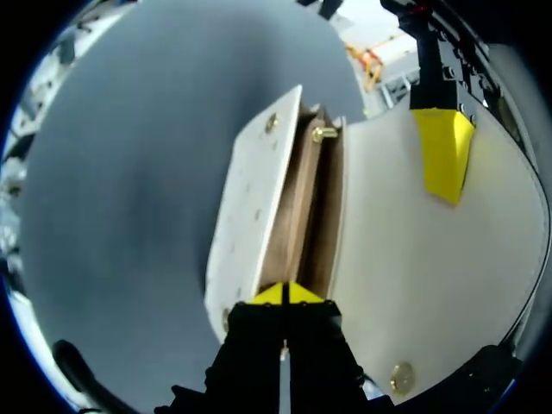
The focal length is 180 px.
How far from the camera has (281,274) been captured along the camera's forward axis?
11.0 centimetres

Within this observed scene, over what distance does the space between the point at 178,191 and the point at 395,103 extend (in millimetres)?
3953

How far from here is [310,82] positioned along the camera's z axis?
1.006 ft

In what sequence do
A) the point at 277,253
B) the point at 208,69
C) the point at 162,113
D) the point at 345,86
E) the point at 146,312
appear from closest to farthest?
the point at 277,253 < the point at 146,312 < the point at 162,113 < the point at 208,69 < the point at 345,86

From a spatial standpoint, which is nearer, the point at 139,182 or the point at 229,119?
the point at 139,182

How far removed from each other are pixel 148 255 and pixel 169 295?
0.048 m

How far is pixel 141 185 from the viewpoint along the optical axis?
5.85 inches

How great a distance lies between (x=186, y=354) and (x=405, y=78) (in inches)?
153.44

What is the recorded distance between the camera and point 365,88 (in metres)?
2.146

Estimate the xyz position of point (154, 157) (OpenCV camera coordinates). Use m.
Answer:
(-0.143, -0.063, 0.157)

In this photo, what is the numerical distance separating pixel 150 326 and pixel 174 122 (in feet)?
0.783

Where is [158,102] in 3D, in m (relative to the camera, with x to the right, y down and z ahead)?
(-0.157, -0.140, 0.154)

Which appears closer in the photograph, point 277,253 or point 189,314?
point 277,253

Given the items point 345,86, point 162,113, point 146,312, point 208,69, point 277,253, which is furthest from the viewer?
point 345,86

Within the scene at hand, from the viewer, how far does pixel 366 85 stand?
7.061ft

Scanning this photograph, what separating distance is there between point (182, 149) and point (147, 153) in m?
0.042

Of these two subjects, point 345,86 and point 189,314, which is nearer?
point 189,314

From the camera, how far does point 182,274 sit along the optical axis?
168 millimetres

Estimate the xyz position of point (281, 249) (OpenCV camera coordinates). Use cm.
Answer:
(-0.2, 2.1, 11.2)

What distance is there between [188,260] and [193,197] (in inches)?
2.70

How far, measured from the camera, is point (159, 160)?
16.0 cm

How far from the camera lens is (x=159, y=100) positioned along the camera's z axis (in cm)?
15.4

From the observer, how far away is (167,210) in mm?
165
